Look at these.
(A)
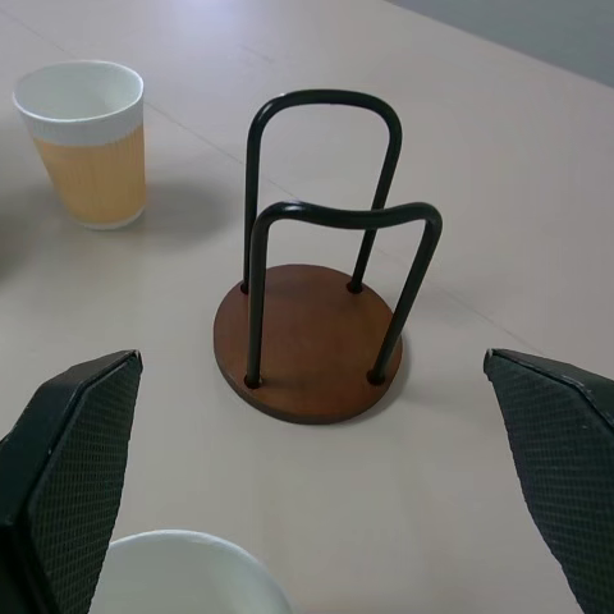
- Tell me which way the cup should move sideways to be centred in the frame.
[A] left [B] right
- B
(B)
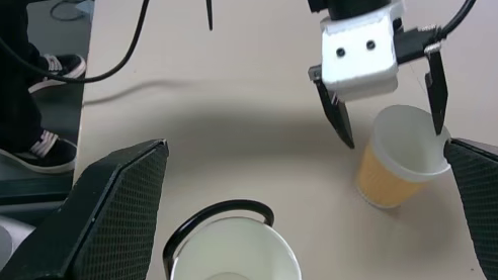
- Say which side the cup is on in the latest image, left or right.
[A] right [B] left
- A
